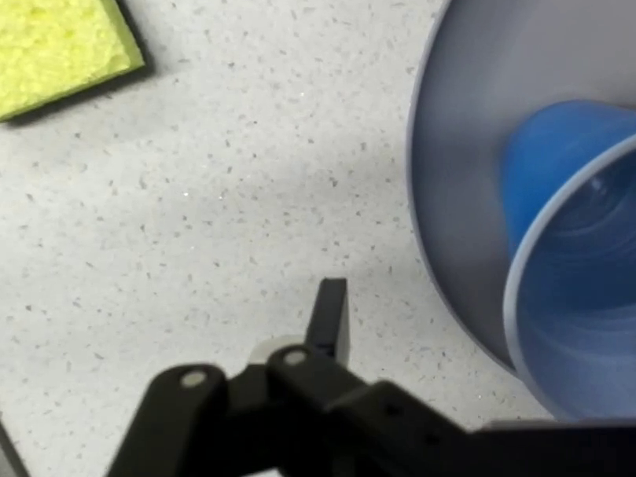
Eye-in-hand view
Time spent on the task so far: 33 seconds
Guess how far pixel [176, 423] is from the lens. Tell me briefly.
I'd say 0.100 meters.
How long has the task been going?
33 seconds
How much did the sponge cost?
The photo can't show what the sponge cost.
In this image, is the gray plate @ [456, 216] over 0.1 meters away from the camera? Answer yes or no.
yes
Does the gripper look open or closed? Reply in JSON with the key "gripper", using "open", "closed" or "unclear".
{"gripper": "unclear"}
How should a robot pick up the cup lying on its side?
Grip the rim gently, without squeezing.
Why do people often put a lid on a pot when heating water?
A lid traps heat, so the water boils sooner.
